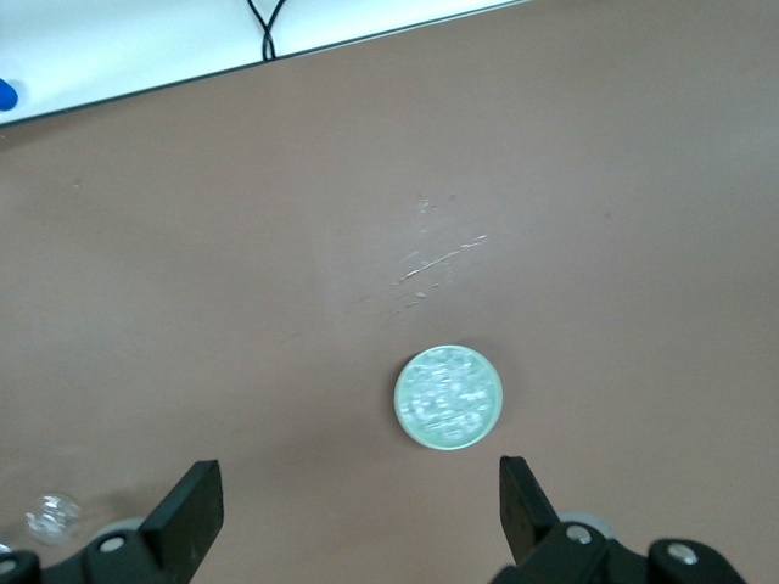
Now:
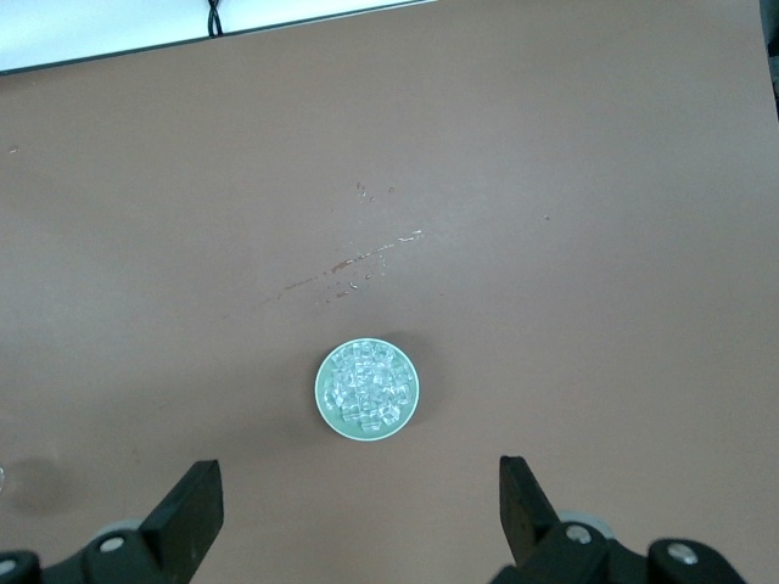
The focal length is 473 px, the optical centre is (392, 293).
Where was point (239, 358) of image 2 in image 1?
[312, 376]
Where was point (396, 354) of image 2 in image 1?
[472, 360]
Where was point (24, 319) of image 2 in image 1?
[94, 353]
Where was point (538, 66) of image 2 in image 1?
[585, 67]
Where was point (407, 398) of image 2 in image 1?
[486, 404]
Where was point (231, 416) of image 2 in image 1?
[308, 436]
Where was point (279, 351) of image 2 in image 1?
[352, 366]
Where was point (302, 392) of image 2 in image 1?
[380, 405]
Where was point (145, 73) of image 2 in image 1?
[202, 101]
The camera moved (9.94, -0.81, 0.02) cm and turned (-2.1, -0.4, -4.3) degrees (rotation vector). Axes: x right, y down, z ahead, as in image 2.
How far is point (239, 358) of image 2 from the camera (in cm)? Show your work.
In image 1: (312, 376)
Lens distortion: small
With the camera's turn undone = (312, 376) rotated by (2.1, 0.4, 4.3) degrees = (311, 352)
Shift in x = 311 − 239 = 72 px
Pixels from centre = 311 − 392 = -81 px
Depth = (focal length × move right − pixels from centre × move ahead) ÷ shift = (473 × 9.94 − (-81) × 0.02) ÷ 72 = (4701.62 − (-1.62)) ÷ 72 = 4703.24 ÷ 72 = 65.3 cm
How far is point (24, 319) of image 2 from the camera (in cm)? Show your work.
In image 1: (94, 353)
Lens distortion: small
With the camera's turn undone = (94, 353) rotated by (2.1, 0.4, 4.3) degrees = (97, 313)
Shift in x = 97 − 24 = 73 px
Pixels from centre = 97 − 392 = -295 px
Depth = (focal length × move right − pixels from centre × move ahead) ÷ shift = (473 × 9.94 − (-295) × 0.02) ÷ 73 = (4701.62 − (-5.9)) ÷ 73 = 4707.52 ÷ 73 = 64.5 cm
